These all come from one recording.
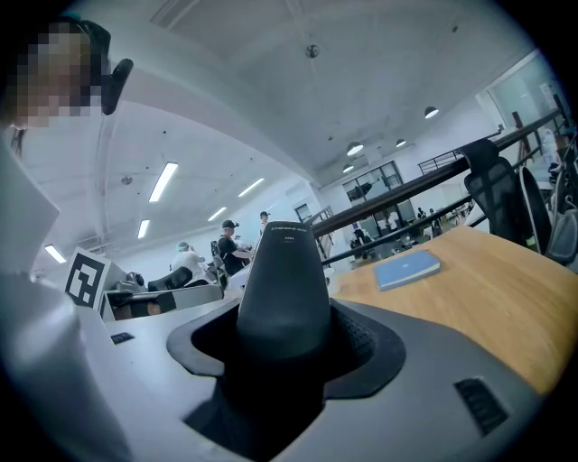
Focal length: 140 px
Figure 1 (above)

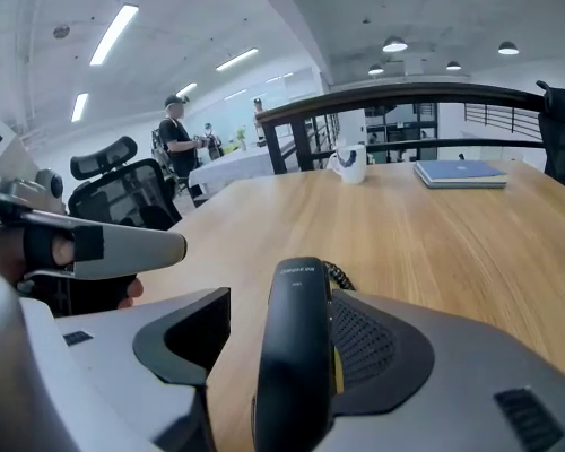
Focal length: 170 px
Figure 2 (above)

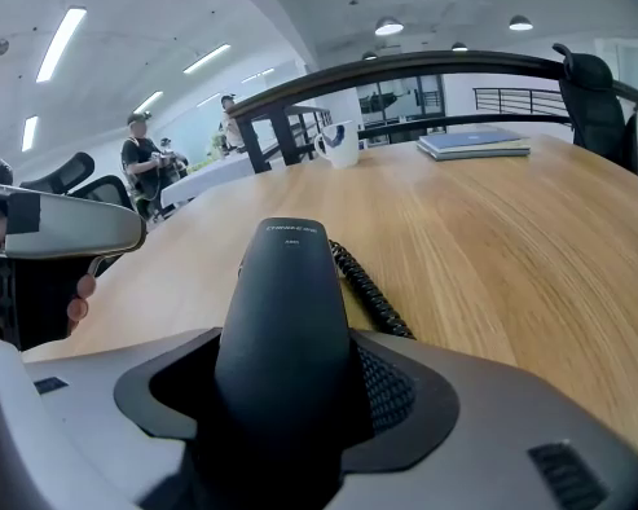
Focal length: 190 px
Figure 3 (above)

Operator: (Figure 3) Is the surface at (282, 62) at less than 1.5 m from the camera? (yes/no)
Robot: No.
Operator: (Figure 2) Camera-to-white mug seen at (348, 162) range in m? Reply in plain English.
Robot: The depth is 0.38 m.
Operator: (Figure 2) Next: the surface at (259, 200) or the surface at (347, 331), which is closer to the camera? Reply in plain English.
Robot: That would be the surface at (347, 331).
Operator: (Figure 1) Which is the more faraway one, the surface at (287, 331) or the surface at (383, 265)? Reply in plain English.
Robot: That's the surface at (383, 265).
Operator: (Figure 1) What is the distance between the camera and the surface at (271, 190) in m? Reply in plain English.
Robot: 4.93 m, roughly.
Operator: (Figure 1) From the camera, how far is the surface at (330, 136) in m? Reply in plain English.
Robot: 3.43 m or so.
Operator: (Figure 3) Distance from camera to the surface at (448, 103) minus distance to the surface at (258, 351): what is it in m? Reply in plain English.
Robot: It's 3.99 m deeper.
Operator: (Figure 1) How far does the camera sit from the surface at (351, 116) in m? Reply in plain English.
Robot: Somewhere near 2.81 m.
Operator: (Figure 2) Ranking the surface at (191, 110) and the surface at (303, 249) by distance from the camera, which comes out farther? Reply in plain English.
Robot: The surface at (191, 110) is further away.
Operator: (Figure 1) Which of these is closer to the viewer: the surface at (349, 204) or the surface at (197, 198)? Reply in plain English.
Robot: The surface at (197, 198) is closer.
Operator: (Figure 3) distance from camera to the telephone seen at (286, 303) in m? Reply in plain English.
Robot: Around 0.10 m.
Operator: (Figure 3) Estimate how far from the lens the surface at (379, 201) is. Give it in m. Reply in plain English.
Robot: 0.25 m or so.
